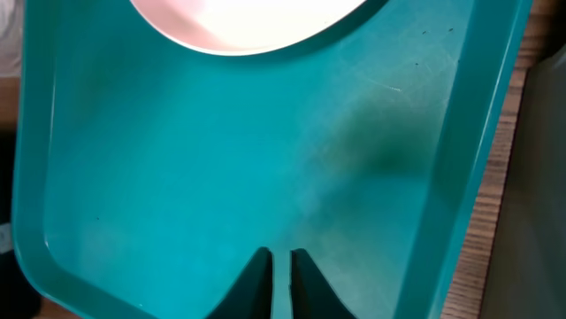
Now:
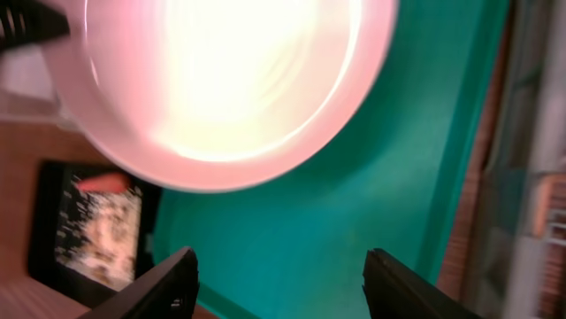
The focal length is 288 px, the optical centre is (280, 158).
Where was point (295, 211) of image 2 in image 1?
[221, 171]
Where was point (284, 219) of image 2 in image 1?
[205, 185]
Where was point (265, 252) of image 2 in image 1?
[182, 237]
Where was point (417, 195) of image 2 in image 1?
[415, 126]
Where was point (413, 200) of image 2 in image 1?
[408, 136]
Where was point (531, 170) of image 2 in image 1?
out of view
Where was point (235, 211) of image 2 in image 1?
[132, 180]
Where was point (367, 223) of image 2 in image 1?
[334, 181]
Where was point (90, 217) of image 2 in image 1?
out of view
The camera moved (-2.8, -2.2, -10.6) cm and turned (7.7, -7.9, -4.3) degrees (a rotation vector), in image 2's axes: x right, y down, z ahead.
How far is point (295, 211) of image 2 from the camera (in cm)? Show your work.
In image 1: (221, 171)
Lens distortion: small
Corrected for the turn = (221, 171) rotated by (-7.7, 7.9, 4.3) degrees = (259, 207)
Shift in x = 259 − 295 = -36 px
Pixels from centre = 259 − 280 = -21 px
Depth = (focal length × move right − pixels from centre × move ahead) / shift = (288 × (-2.8) − (-21) × (-10.6)) / (-36) = (-806.4 − 222.6) / (-36) = -1029 / (-36) = 28.6 cm
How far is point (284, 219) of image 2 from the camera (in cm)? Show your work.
In image 1: (205, 185)
Lens distortion: small
Corrected for the turn = (205, 185) rotated by (-7.7, 7.9, 4.3) degrees = (242, 219)
Shift in x = 242 − 284 = -42 px
Pixels from centre = 242 − 280 = -38 px
Depth = (focal length × move right − pixels from centre × move ahead) / shift = (288 × (-2.8) − (-38) × (-10.6)) / (-42) = (-806.4 − 402.8) / (-42) = -1209.2 / (-42) = 28.8 cm
